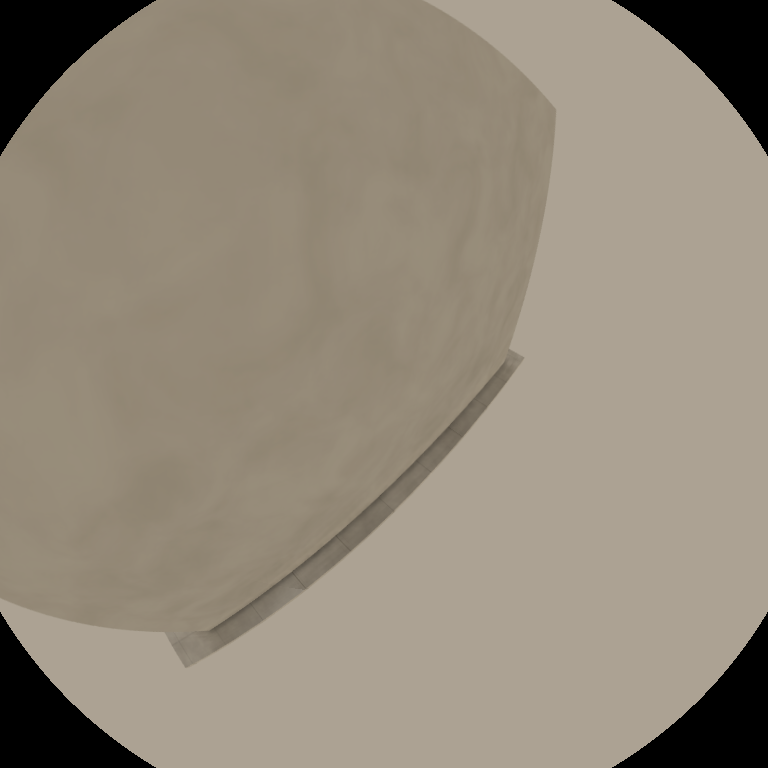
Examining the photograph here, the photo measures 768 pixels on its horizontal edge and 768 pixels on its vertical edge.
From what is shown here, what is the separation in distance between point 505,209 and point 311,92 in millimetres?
1082

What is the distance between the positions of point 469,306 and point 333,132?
1033 mm

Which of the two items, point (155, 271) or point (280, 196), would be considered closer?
point (155, 271)

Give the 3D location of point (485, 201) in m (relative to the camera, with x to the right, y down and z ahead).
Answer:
(0.414, -0.745, 0.869)

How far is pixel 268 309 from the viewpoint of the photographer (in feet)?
1.68

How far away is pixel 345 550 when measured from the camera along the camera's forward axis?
1500mm

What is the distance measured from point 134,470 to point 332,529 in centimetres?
129.8

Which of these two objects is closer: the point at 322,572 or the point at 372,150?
the point at 372,150

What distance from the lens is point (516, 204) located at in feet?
3.54

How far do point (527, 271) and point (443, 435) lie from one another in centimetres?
146.3

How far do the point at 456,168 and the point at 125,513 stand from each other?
1.39 metres

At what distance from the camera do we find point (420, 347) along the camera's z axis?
108.7cm

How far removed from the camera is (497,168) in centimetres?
79.9

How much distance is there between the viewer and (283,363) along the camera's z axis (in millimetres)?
619

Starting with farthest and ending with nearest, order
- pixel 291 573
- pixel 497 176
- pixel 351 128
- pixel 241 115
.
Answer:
pixel 291 573
pixel 497 176
pixel 351 128
pixel 241 115

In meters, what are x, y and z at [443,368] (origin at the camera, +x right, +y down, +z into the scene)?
(0.314, -0.082, 1.394)

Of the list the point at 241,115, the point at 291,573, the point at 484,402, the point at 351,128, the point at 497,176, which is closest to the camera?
the point at 241,115

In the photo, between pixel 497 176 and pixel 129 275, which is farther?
pixel 497 176

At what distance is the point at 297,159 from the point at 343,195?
0.14 m

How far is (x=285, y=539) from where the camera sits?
3.580 feet

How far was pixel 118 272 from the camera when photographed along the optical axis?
9.67 inches

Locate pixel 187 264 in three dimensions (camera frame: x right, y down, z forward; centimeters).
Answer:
(-33.1, -20.1, 33.7)

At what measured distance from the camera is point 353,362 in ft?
2.69
